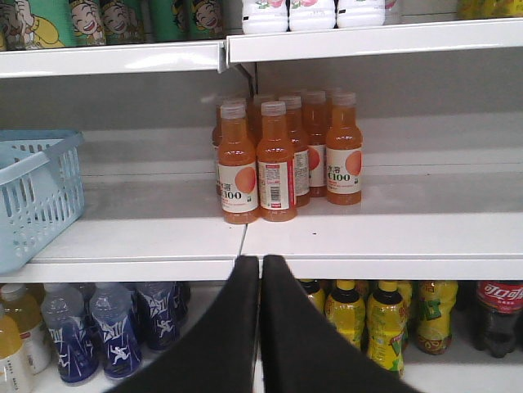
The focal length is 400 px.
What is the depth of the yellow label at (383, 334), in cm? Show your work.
True size ≈ 5.1 cm
Edges: (370, 334), (402, 336)
Apparent size = √((402 - 370)² + (336 - 334)²) = 32 px
Depth = focal length × true size / apparent size = 400 × 5.1 / 32 = 63.7 cm
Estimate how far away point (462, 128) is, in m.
0.830
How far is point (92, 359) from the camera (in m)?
0.770
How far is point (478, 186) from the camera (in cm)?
77.7
